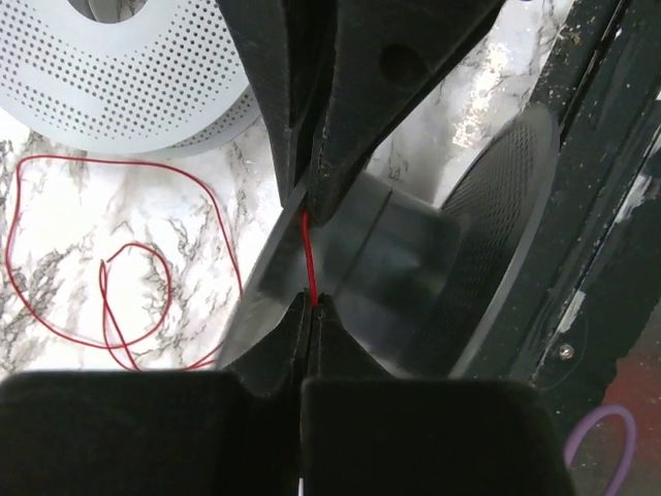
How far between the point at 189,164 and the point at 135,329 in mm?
142

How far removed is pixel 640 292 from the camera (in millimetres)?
312

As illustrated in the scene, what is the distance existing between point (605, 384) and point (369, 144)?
34.7 cm

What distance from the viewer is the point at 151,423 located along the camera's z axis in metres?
0.032

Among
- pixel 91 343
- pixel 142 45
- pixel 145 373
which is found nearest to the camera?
pixel 145 373

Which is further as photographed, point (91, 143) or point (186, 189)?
point (186, 189)

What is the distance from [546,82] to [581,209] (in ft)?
0.320

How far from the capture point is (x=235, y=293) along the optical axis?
1.060 ft

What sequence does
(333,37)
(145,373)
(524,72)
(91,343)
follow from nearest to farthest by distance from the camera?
1. (145,373)
2. (333,37)
3. (524,72)
4. (91,343)

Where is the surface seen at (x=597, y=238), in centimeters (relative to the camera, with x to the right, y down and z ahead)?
(20.2, -1.1, 30.7)

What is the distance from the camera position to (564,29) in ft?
0.922

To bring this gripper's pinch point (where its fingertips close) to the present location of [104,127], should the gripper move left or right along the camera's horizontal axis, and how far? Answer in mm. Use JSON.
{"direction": "left", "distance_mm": 128}

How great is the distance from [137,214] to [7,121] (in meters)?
0.117

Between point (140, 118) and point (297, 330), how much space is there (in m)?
0.192

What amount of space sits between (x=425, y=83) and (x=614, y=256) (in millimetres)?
314

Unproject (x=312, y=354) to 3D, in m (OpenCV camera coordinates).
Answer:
(-0.005, 0.023, 0.091)

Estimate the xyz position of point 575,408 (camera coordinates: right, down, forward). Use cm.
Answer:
(20.1, 12.9, 33.1)

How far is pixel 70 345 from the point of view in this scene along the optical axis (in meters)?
0.335

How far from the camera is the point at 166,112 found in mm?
236

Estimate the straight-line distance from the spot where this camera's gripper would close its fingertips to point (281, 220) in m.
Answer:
0.039

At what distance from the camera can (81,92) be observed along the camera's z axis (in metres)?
0.232

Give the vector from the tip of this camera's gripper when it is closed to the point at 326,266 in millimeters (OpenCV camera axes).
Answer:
(4, -13, 22)

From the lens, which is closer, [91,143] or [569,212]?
[91,143]

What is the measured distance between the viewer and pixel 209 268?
31.9cm

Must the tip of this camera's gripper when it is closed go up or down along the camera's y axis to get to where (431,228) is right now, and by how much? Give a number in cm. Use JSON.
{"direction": "up", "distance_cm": 2.9}

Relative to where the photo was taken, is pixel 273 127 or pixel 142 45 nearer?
pixel 273 127

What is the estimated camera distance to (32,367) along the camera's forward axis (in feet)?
1.114
